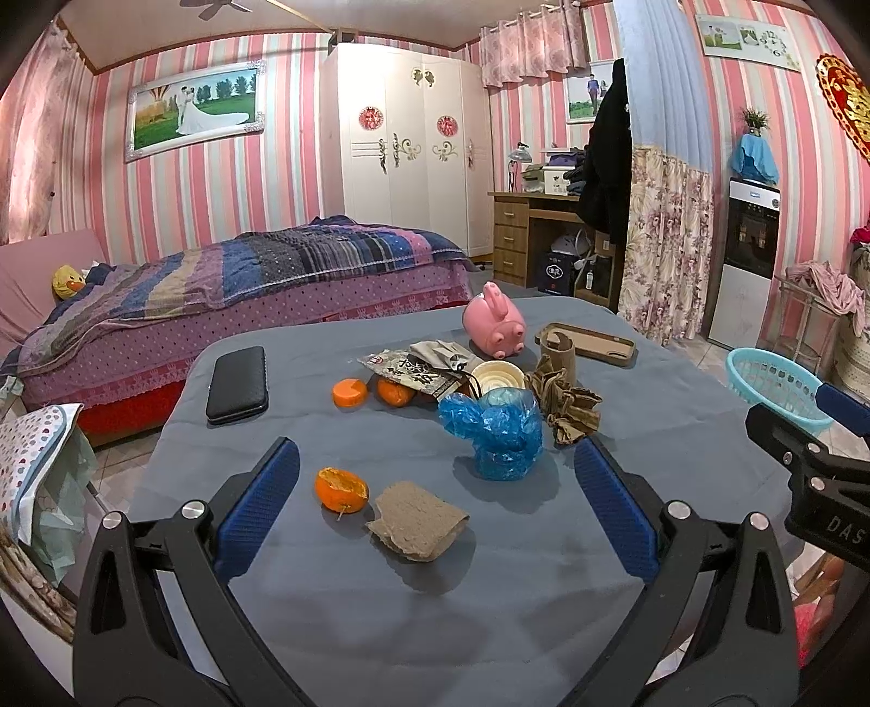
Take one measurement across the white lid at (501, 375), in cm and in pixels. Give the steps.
Actual size ≈ 5.4 cm
Endpoints: (474, 379), (523, 372)
Size in pixels = √((523 - 474)² + (379 - 372)²) = 49 px
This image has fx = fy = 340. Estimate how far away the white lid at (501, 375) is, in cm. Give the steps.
Distance from the camera = focal length · actual size / size in pixels = 340 · 5.4 / 49 = 37.5 cm
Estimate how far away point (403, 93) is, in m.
2.283
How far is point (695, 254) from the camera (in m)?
1.272
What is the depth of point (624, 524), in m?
0.071
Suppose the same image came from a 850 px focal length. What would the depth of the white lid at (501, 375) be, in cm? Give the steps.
Distance from the camera = focal length · actual size / size in pixels = 850 · 5.4 / 49 = 93.7 cm
